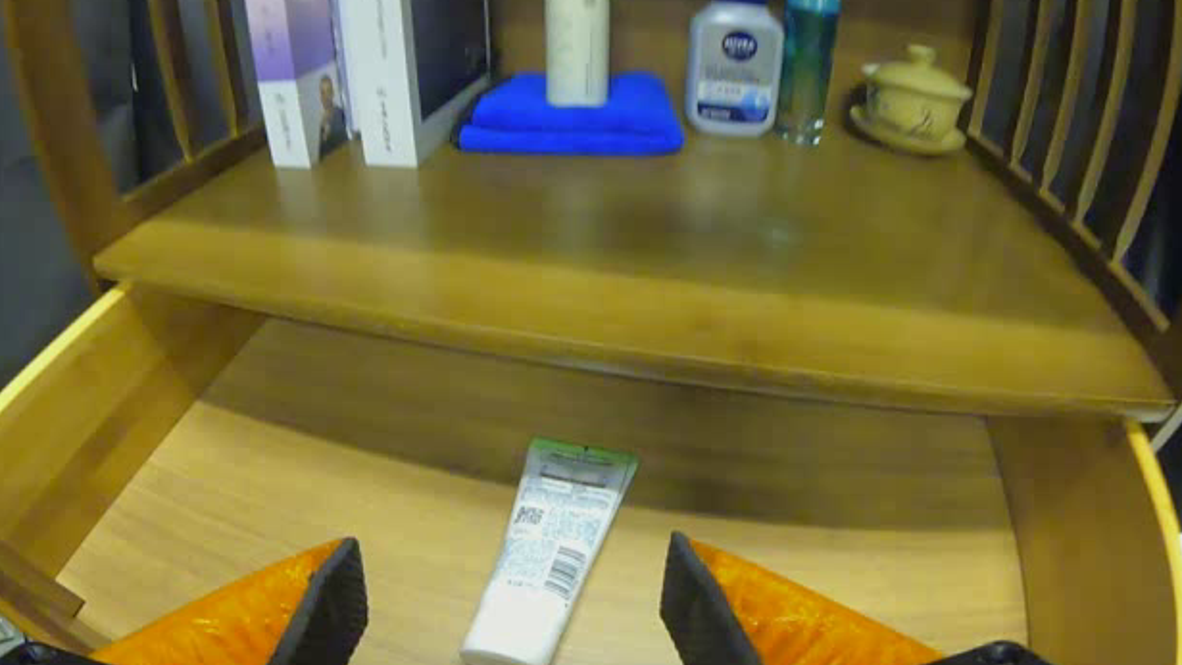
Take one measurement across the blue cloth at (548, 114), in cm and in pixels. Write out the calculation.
True size ≈ 12.4 cm
Edge pixels: (469, 114), (675, 114)
Apparent size = 675 - 469 = 206 px
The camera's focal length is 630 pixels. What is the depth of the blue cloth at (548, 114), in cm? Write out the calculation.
Depth = focal length · true size / apparent size = 630 · 12.4 / 206 = 37.9 cm
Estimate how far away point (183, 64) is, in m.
0.310
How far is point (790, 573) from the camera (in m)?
0.245
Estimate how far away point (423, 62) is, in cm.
33.1
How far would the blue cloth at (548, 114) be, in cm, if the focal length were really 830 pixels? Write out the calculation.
Depth = focal length · true size / apparent size = 830 · 12.4 / 206 = 50.0 cm
